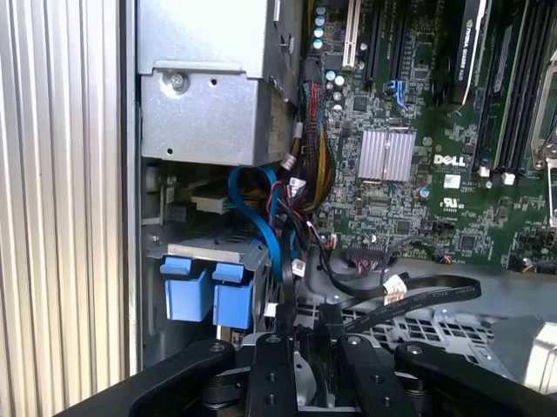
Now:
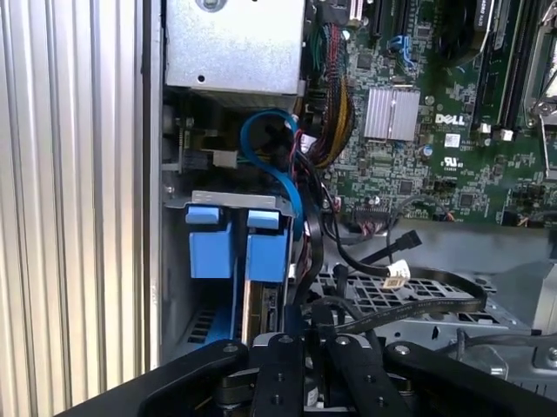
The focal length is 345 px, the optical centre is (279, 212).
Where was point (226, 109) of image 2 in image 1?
hidden
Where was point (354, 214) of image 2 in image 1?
[350, 251]
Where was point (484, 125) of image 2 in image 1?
[482, 169]
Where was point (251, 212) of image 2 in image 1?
[218, 265]
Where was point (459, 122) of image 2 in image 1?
[460, 163]
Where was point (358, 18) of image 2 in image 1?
[351, 65]
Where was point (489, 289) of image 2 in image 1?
[489, 334]
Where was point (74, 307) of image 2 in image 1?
[99, 319]
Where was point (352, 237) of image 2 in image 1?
[348, 273]
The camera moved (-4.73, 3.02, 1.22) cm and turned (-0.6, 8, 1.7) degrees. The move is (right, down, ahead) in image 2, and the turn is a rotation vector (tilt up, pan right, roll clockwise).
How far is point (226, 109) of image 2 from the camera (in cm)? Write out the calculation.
Same point in image 1: hidden, so can't triangulate
Depth ≈ 23.7 cm
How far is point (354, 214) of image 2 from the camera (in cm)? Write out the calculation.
Same point in image 1: (350, 251)
Lens distortion: small
Without the rotation = (350, 251) rotated by (0.6, -8, -1.7) degrees = (302, 245)
Shift in x = 302 - 354 = -52 px
Pixels from centre = 302 - 279 = 23 px
Depth = (focal length × move right - pixels from centre × move ahead) / shift = (345 × (-4.73) - 23 × 1.22) / (-52) = (-1631.85 - 28.06) / (-52) = -1659.91 / (-52) = 31.9 cm
